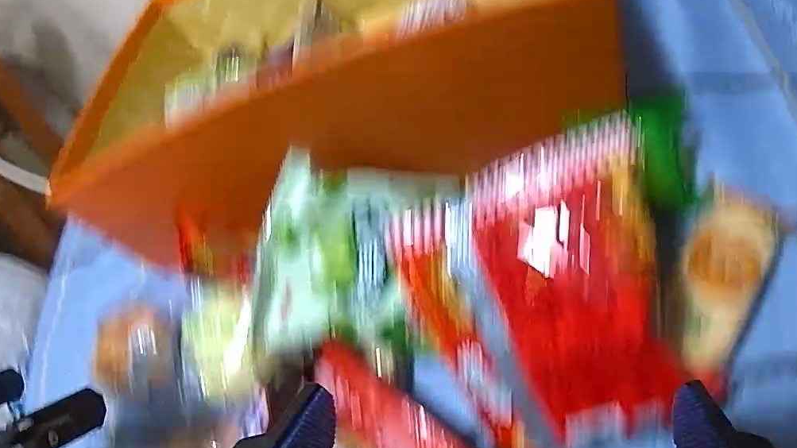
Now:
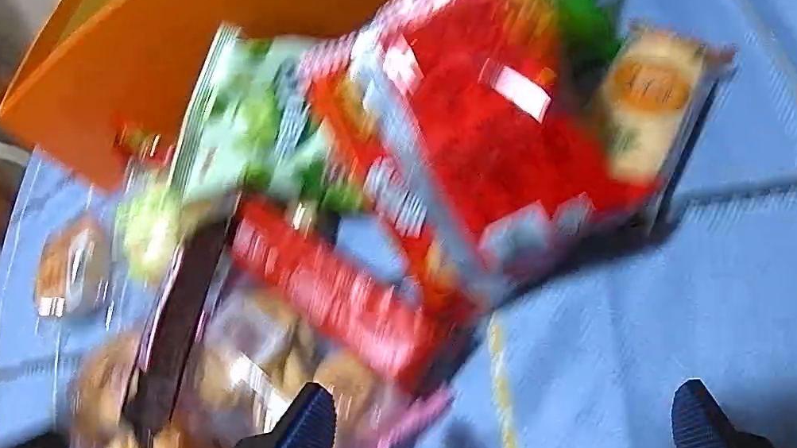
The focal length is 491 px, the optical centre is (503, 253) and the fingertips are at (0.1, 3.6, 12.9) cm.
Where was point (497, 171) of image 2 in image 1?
[581, 365]
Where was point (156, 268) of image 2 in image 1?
[234, 396]
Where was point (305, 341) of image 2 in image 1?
out of view
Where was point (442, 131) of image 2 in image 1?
[533, 325]
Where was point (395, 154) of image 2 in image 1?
[485, 342]
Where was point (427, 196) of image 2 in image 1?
[515, 385]
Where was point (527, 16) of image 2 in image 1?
[628, 226]
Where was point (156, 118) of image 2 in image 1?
[219, 219]
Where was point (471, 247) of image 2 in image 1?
[555, 436]
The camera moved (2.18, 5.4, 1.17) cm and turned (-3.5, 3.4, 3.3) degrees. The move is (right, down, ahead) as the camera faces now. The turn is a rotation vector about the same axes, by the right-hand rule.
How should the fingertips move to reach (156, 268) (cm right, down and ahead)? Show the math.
Same point in image 1: (234, 396)
Lens distortion: too large to triangulate
Estimated depth ≈ 19.0 cm
Right of the camera ≈ -16.5 cm
Down from the camera ≈ 0.7 cm
From the fingertips = (right, down, depth) - fingertips = (-16.5, 0.7, 19.0) - (0.1, 3.6, 12.9) = (-16.6, -2.9, 6.1) cm
If I closed now, would that point be between the fingertips? no
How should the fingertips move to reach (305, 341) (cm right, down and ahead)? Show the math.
Same point in image 1: out of view, so can't triangulate
Estimated depth ≈ 17.2 cm
Right of the camera ≈ -7.4 cm
Down from the camera ≈ 3.3 cm
From the fingertips = (right, down, depth) - fingertips = (-7.4, 3.3, 17.2) - (0.1, 3.6, 12.9) = (-7.5, -0.3, 4.3) cm
If I closed now, would that point be between the fingertips? no
